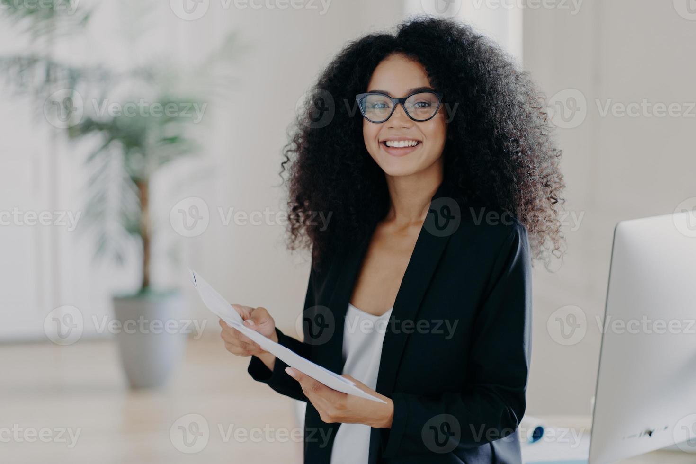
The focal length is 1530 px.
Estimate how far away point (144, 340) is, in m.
4.91
